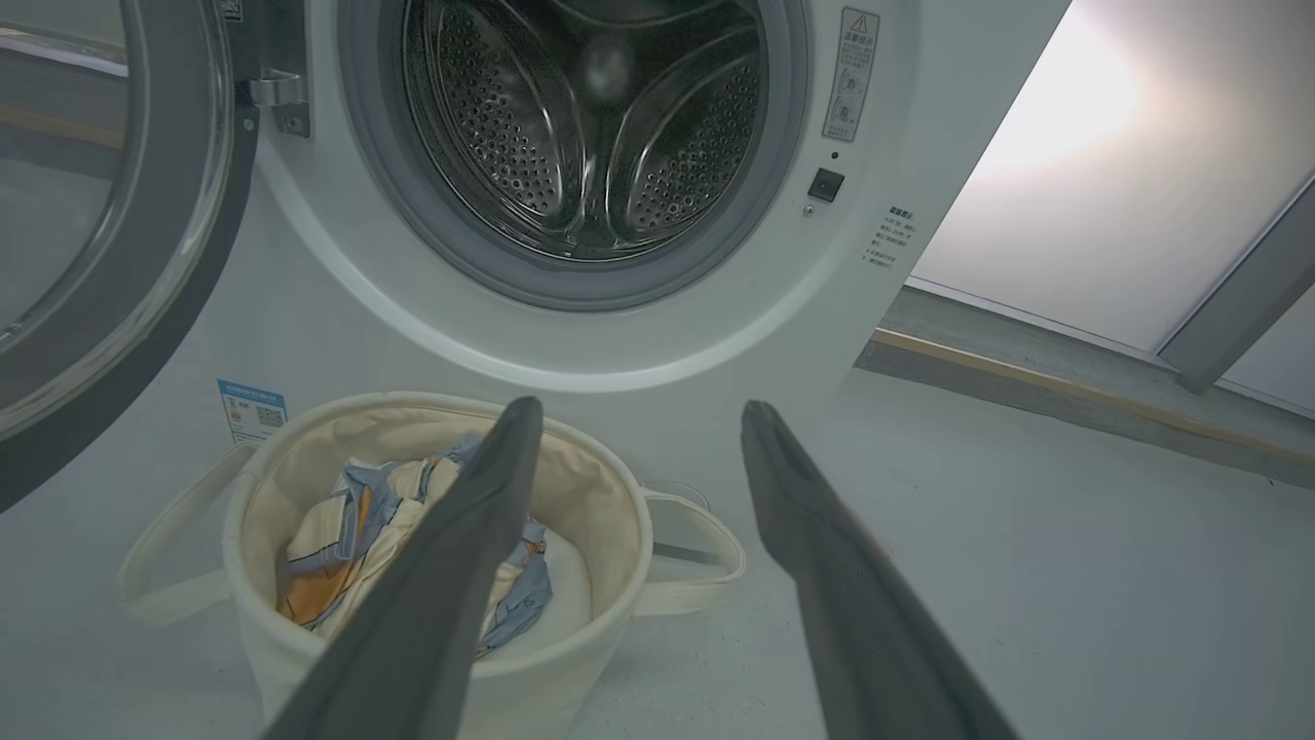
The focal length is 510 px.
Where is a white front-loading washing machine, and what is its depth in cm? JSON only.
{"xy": [587, 204], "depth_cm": 46.2}
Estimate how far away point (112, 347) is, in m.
0.211
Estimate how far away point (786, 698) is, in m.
0.554
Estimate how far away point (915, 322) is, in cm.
127.6
